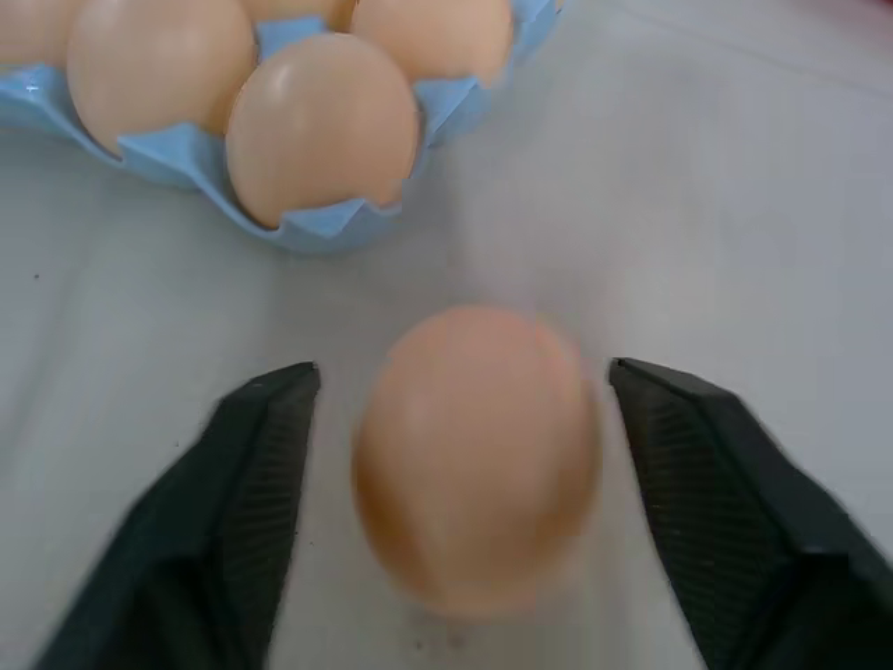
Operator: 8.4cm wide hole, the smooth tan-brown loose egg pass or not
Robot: Yes.
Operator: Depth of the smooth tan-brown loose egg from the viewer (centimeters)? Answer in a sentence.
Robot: It's roughly 7.9cm from the lens.
